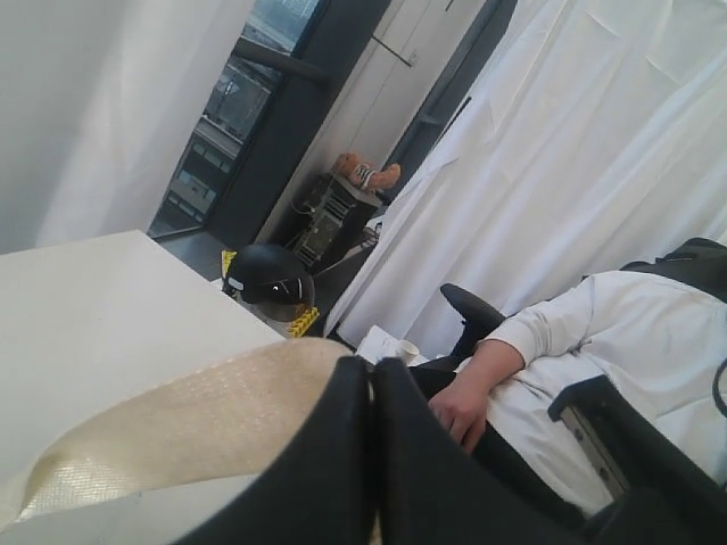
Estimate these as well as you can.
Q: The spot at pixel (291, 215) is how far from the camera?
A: Depth: 2.51 m.
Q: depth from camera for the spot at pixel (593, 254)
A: About 2.00 m from the camera.
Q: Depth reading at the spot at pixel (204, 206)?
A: Roughly 2.35 m.
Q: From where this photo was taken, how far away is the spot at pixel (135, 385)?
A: Close to 0.46 m.
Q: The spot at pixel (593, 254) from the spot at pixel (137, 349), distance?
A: It's about 1.82 m.
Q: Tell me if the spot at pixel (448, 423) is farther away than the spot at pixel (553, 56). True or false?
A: False
